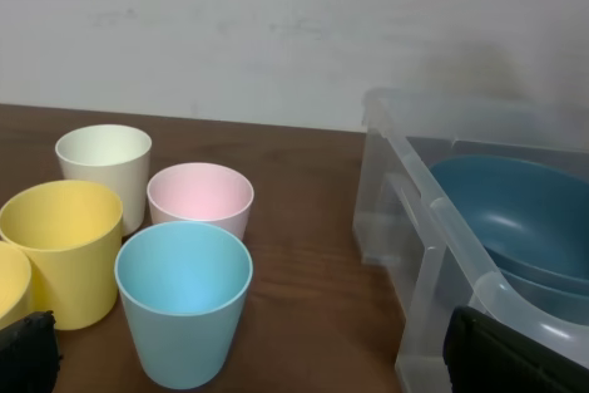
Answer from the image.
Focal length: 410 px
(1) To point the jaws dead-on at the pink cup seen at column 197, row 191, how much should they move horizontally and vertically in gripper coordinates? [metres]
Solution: 0.038 to the left and 0.078 down
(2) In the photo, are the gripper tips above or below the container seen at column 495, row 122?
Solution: below
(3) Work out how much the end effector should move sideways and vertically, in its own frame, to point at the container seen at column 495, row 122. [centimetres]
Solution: 23.4 to the right and 3.9 down
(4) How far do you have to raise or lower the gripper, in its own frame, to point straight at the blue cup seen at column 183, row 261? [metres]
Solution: 0.092 down
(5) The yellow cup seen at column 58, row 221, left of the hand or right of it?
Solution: left
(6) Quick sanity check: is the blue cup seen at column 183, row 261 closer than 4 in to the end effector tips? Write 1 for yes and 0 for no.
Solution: 0
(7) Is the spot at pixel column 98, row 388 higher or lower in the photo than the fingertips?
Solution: lower
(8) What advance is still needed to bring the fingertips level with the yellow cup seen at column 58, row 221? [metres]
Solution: 0.184
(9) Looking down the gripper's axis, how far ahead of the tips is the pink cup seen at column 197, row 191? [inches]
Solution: 9.0
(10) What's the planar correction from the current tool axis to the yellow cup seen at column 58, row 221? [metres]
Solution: 0.135 to the left and 0.081 down
